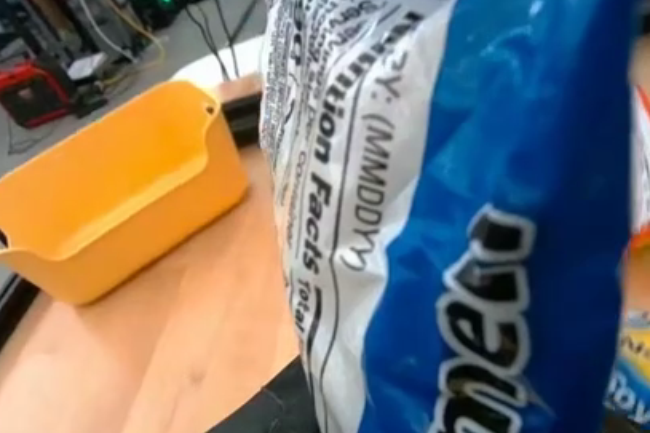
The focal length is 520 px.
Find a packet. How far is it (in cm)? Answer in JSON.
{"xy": [446, 128], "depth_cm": 5.2}
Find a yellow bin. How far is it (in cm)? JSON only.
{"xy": [112, 195], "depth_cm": 47.8}
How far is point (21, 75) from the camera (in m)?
3.353
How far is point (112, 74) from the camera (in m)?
3.684
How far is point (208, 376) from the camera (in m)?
0.313
